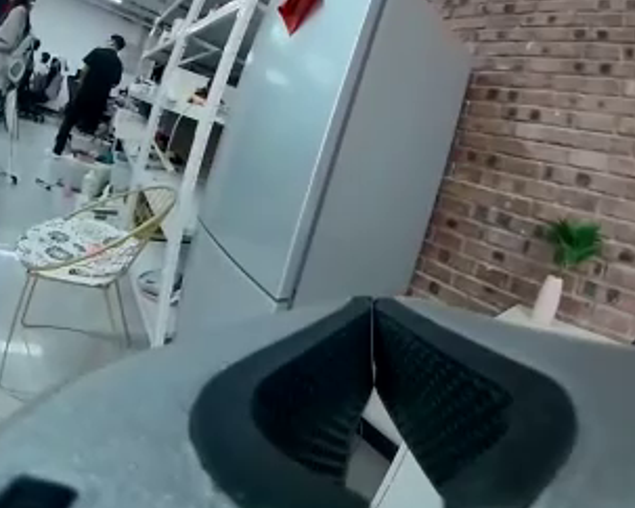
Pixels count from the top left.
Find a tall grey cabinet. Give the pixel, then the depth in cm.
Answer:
column 330, row 139, 60.8 centimetres
